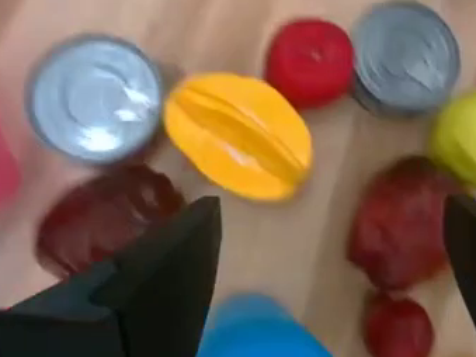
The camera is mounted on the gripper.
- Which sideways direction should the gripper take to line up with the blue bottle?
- left
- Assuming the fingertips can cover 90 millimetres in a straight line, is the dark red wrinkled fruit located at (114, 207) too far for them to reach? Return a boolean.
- true
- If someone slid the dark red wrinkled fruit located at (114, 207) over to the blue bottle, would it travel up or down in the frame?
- down
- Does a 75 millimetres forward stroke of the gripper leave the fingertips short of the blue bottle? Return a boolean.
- false
